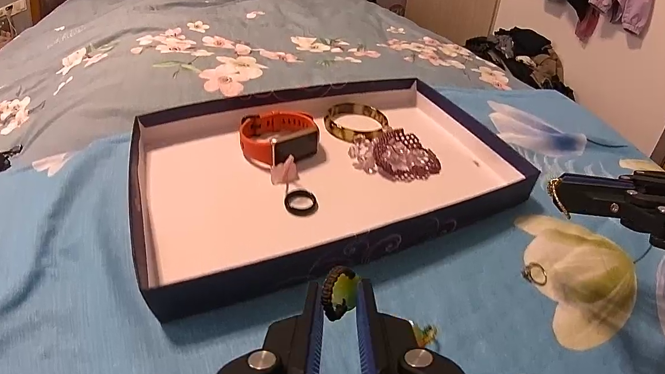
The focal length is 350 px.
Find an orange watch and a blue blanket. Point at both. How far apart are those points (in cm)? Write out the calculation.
Orange watch: pixel (296, 135), depth: about 26.7 cm
Blue blanket: pixel (51, 332), depth: about 14.2 cm
Offset in the image plane: about 18.3 cm
Depth offset = 26.7 - 14.2 = 12.5 cm
Distance = sqrt(offset in the image plane^2 + depth offset^2) = sqrt(18.3^2 + 12.5^2) = 22.2 cm
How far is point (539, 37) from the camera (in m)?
1.431
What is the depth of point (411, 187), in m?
0.275
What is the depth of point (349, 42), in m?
0.872
